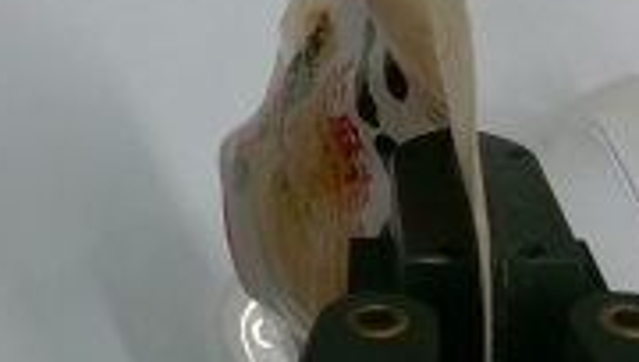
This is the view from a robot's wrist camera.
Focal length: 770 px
> Depth of the point at (260,360) from the viewer?
About 12.2 inches
> Depth of the point at (601,335) from the viewer?
About 2.6 inches
> Depth of the point at (569,168) from the viewer?
About 14.3 inches
> Depth of the point at (179,23) from the viewer?
About 13.0 inches
> Depth of the point at (55,306) from the viewer?
About 11.7 inches
> Depth of the point at (197,253) from the viewer?
About 12.3 inches
> Let me know the depth of the point at (143,239).
About 12.2 inches
